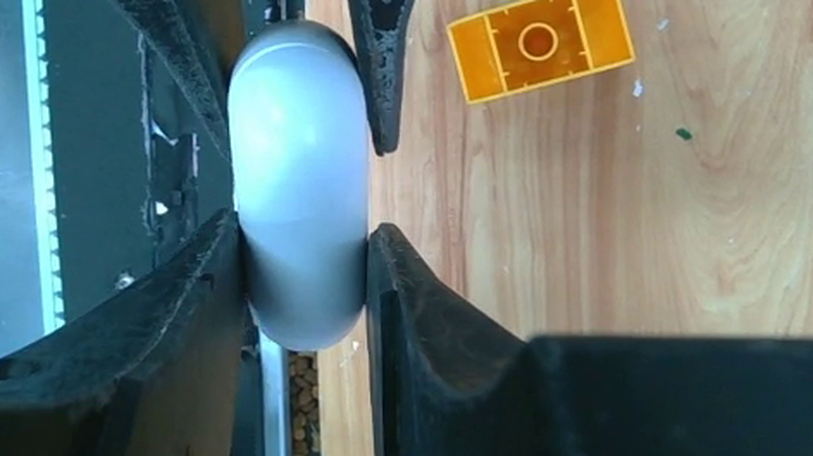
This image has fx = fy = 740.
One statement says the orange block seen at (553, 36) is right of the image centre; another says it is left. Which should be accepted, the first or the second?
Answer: the first
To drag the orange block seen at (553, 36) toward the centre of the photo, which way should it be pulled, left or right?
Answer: left
